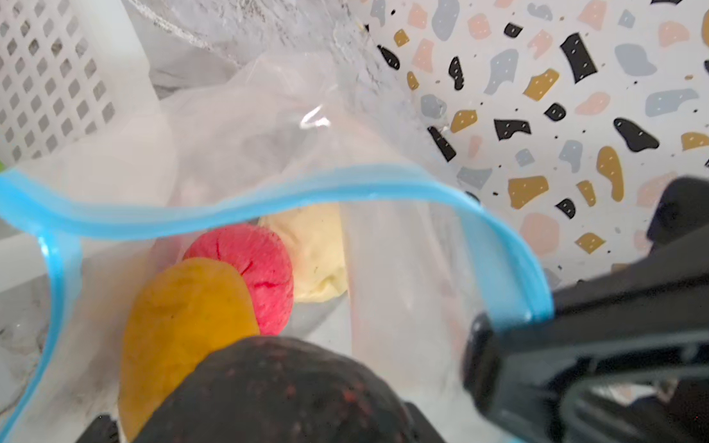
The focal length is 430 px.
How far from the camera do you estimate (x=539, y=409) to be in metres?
0.094

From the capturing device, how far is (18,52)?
17.3 cm

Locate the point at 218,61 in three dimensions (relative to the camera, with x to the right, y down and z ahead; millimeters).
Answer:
(-120, -132, 358)

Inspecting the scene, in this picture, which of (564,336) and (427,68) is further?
(427,68)

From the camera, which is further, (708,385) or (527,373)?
(708,385)

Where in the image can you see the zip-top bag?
(394, 265)

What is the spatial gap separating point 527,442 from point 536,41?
0.605m

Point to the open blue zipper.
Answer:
[172, 217]

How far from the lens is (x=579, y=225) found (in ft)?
2.203

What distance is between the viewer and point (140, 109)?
0.524ft

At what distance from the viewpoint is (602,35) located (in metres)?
0.586

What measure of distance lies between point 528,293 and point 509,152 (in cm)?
61.3

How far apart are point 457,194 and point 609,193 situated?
0.629 meters

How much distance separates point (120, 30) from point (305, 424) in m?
0.170

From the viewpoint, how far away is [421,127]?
616mm

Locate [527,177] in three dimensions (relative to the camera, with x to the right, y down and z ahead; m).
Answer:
(0.228, -0.060, 0.674)

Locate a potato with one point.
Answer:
(179,320)

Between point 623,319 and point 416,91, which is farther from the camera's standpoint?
point 416,91

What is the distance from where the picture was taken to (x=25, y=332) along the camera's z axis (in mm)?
184

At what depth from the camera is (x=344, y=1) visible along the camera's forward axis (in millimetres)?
593
